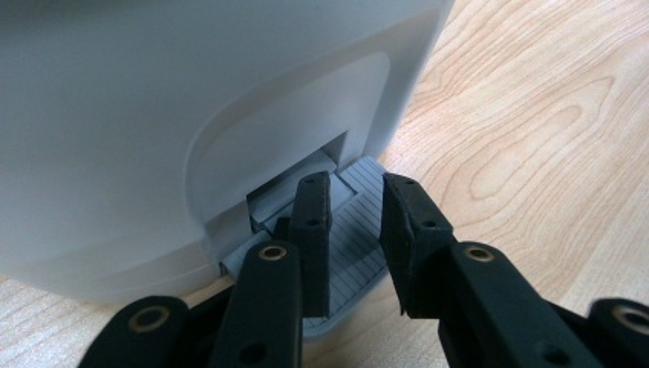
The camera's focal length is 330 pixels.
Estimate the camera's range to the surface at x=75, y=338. Roughly 3.8 inches.
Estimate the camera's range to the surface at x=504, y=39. Roughly 8.7 inches.
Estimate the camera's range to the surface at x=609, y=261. Roughly 5.1 inches.
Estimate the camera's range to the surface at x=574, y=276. Roughly 4.9 inches.
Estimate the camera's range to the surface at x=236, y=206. Roughly 3.1 inches.
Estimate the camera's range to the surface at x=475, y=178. Roughly 5.8 inches.
